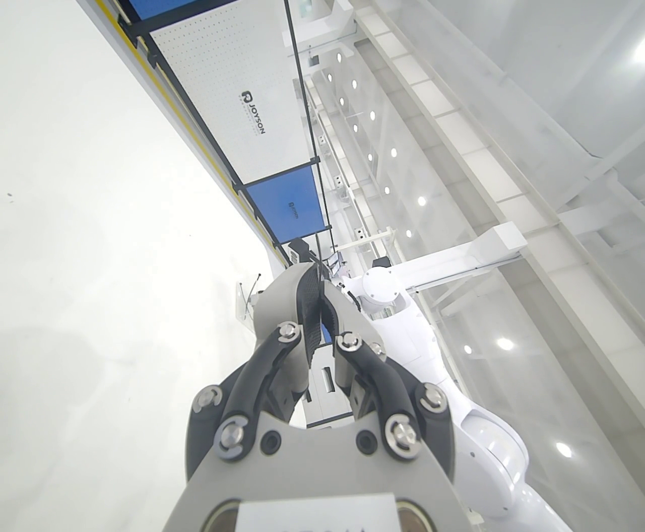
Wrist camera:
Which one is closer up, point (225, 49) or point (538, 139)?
Point (225, 49)
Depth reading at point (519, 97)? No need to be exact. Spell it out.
Two hundred sixty-three centimetres
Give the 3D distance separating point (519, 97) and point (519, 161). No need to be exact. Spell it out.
Seventy-three centimetres
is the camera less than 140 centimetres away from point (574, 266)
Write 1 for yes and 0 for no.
0
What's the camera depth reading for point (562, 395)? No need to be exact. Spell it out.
Two hundred sixty-six centimetres
